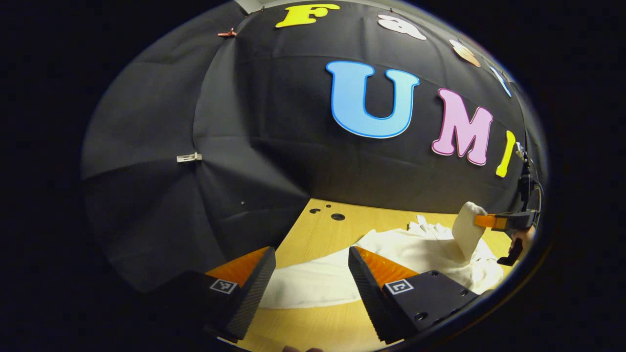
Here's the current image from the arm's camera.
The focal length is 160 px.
The surface at (384, 264) has a depth from the camera of 98 millimetres.
The z-distance from the camera to the surface at (403, 274) is 79 millimetres.
The Euclidean distance from the surface at (403, 274) to the surface at (384, 264) measures 21 millimetres.
